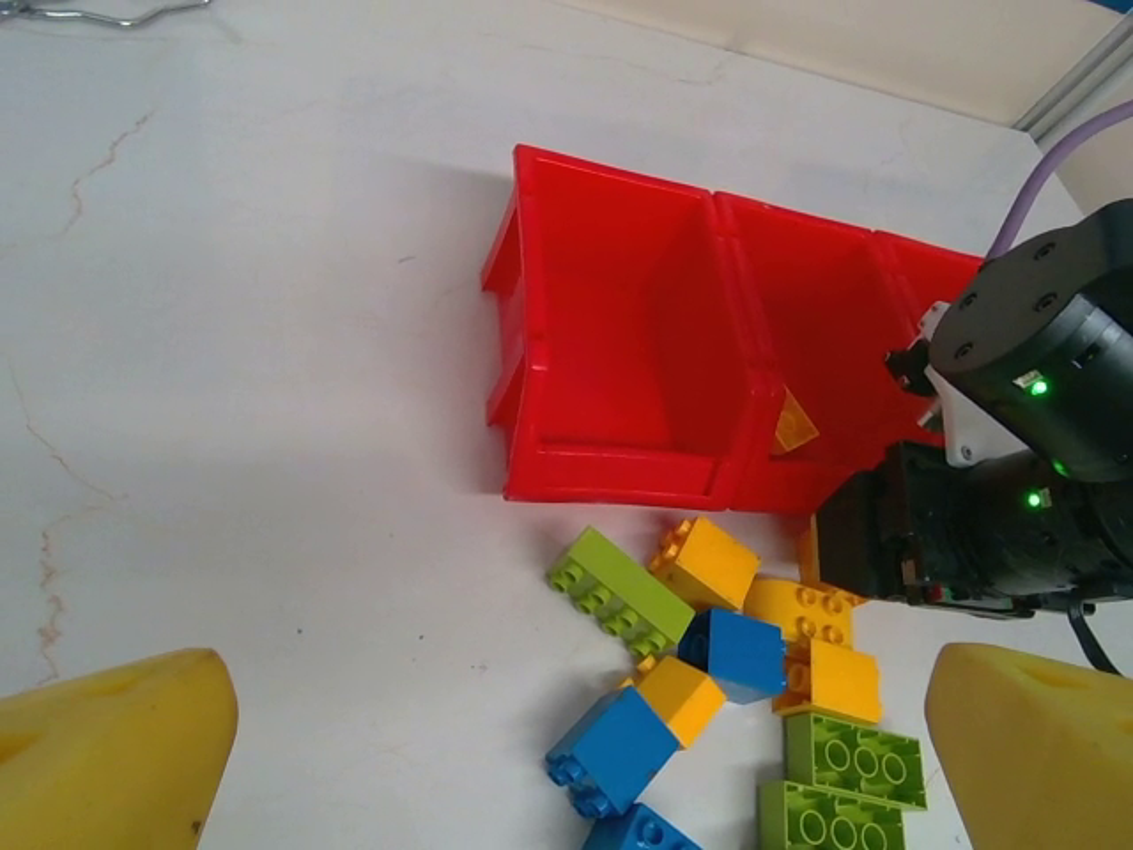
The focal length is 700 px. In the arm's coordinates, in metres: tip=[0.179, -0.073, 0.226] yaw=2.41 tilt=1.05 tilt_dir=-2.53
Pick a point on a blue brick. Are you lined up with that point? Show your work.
Blue brick: at (620, 744)
Going straight down, the gripper lands at: (375, 795)
Error right in the image: about 0.090 m
Error up in the image: about 0.018 m
Image right, in the arm's axes = (cos(yaw), sin(yaw)) = (cos(2.41), sin(2.41)) = (-0.744, 0.668)
Image up, in the arm's axes = (-sin(yaw), cos(yaw)) = (-0.668, -0.744)
Move = error right * image right + error up * image up = 0.090 * (-0.744, 0.668) + 0.018 * (-0.668, -0.744) = (-0.079, 0.047) m
New position = tip + move = (0.179, -0.073) + (-0.079, 0.047) = (0.100, -0.026) m
Distance to move = sqrt((-0.079)^2 + 0.047^2) = 0.092 m
Lined up (within 0.02 m)? 0.092 >= 0.02, so no
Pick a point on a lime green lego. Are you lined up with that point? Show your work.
Lime green lego: at (634, 610)
Going straight down, the gripper lands at: (375, 795)
Error right in the image: about 0.099 m
Error up in the image: about 0.074 m
Image right, in the arm's axes = (cos(yaw), sin(yaw)) = (cos(2.41), sin(2.41)) = (-0.744, 0.668)
Image up, in the arm's axes = (-sin(yaw), cos(yaw)) = (-0.668, -0.744)
Move = error right * image right + error up * image up = 0.099 * (-0.744, 0.668) + 0.074 * (-0.668, -0.744) = (-0.123, 0.011) m
New position = tip + move = (0.179, -0.073) + (-0.123, 0.011) = (0.056, -0.062) m
Distance to move = sqrt((-0.123)^2 + 0.011^2) = 0.123 m
Lined up (within 0.02 m)? 0.123 >= 0.02, so no
